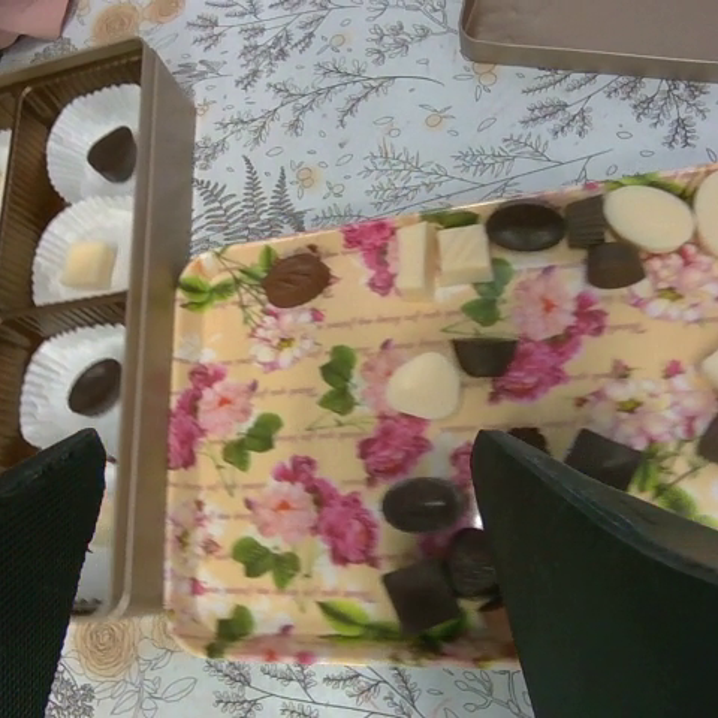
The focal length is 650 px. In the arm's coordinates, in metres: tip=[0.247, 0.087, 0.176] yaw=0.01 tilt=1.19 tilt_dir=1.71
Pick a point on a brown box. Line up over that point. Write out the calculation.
Brown box: pixel (15, 100)
Going straight down, the gripper lands at: (403, 503)
Offset right in the image ~ -0.211 m
Offset up in the image ~ 0.239 m
Image right, in the arm's axes = (cos(yaw), sin(yaw)) = (cos(0.01), sin(0.01)) = (1.000, 0.010)
Image up, in the arm's axes = (-sin(yaw), cos(yaw)) = (-0.010, 1.000)
Move = offset right * image right + offset up * image up = -0.211 * (1.000, 0.010) + 0.239 * (-0.010, 1.000) = (-0.213, 0.237) m
Goal = tip + move = (0.247, 0.087) + (-0.213, 0.237) = (0.034, 0.324) m
Distance to move = sqrt((-0.213)**2 + 0.237**2) = 0.319 m
Lined up before the move (within 0.02 m)? 0.319 >= 0.02, so no
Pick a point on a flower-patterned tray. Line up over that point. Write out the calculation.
Flower-patterned tray: pixel (293, 445)
Going straight down, the gripper lands at: (403, 503)
Offset right in the image ~ -0.055 m
Offset up in the image ~ 0.031 m
Image right, in the arm's axes = (cos(yaw), sin(yaw)) = (cos(0.01), sin(0.01)) = (1.000, 0.010)
Image up, in the arm's axes = (-sin(yaw), cos(yaw)) = (-0.010, 1.000)
Move = offset right * image right + offset up * image up = -0.055 * (1.000, 0.010) + 0.031 * (-0.010, 1.000) = (-0.055, 0.030) m
Goal = tip + move = (0.247, 0.087) + (-0.055, 0.030) = (0.192, 0.117) m
Distance to move = sqrt((-0.055)**2 + 0.030**2) = 0.063 m
Lined up before the move (within 0.02 m)? 0.063 >= 0.02, so no
